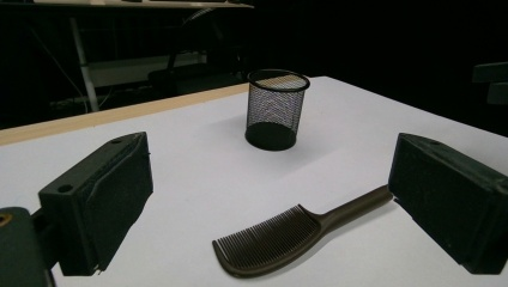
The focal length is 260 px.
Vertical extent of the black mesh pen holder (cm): 9.8
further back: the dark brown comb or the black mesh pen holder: black mesh pen holder
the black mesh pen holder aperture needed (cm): 7.4
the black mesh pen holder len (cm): 12.4
